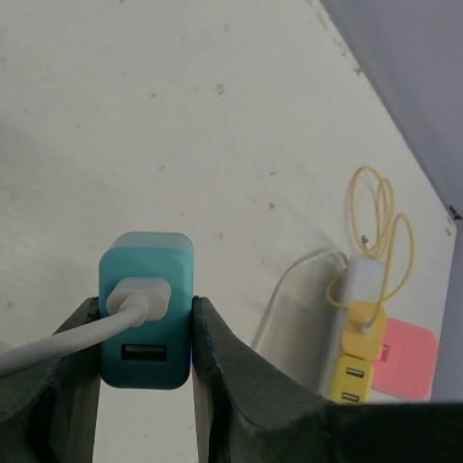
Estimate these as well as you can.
**From the camera's view, would pushing the corded yellow plug @ (363, 343) on its right side make it slide toward the teal plug @ (147, 357)?**
Yes.

**Poking the teal plug @ (147, 357) so it drifts away from the corded yellow plug @ (363, 343): left or right side, as the camera sees it?**
Right.

